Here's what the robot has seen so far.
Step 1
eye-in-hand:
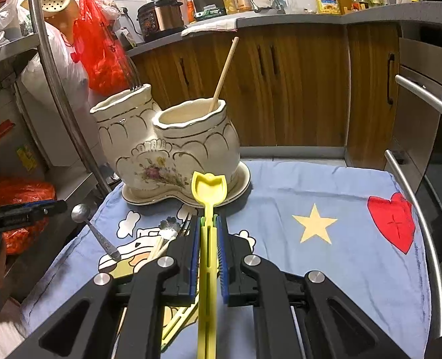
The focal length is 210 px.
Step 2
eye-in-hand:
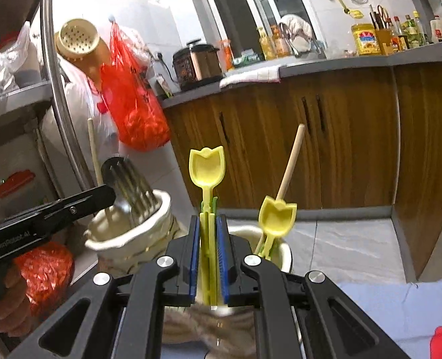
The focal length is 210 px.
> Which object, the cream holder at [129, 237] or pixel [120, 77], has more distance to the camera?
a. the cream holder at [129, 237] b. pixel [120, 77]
b. pixel [120, 77]
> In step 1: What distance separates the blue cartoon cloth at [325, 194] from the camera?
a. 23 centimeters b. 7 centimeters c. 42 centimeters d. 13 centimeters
a. 23 centimeters
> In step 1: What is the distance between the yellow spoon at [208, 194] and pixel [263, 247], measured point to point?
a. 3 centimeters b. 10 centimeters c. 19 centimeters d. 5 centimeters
b. 10 centimeters
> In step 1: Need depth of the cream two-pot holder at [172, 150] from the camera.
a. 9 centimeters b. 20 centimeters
b. 20 centimeters
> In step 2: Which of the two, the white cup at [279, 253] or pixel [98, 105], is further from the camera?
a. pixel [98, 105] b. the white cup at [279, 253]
a. pixel [98, 105]
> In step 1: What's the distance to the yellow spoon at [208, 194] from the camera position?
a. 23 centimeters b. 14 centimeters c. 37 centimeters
b. 14 centimeters
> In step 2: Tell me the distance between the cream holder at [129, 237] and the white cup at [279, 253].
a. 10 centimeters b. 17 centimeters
a. 10 centimeters
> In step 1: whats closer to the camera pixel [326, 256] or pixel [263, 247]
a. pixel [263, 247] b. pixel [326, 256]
b. pixel [326, 256]
